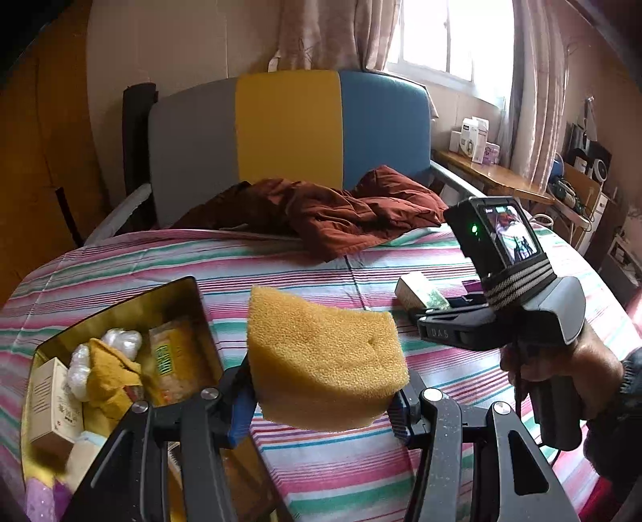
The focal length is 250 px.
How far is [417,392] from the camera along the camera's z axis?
0.08 meters

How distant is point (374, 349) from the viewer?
3.44 inches

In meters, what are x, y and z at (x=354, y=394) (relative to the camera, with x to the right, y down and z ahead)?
(0.012, 0.038, 0.077)

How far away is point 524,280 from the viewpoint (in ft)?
0.37

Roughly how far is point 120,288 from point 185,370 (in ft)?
0.77

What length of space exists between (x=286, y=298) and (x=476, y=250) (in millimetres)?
125

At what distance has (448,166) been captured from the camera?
996 millimetres

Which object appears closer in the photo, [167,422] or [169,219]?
[167,422]

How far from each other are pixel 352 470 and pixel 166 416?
5.92 inches

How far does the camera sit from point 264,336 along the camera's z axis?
0.261ft

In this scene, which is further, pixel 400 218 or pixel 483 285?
pixel 400 218

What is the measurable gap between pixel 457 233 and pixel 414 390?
11.7 cm

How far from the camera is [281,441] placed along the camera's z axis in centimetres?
16.5

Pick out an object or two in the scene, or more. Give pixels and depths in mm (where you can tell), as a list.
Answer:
- cream carton (52,398)
- yellow sponge (325,361): 80 mm
- open box (120,313): 210 mm
- rust-brown quilt (321,213): 337 mm
- yellow packet (169,353): 195 mm
- striped bedsheet (321,261): 339 mm

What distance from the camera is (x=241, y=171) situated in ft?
2.59

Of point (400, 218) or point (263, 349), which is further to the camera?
point (400, 218)

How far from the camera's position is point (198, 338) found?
218 millimetres

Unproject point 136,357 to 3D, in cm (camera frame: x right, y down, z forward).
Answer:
(-20.1, 8.4, 20.6)
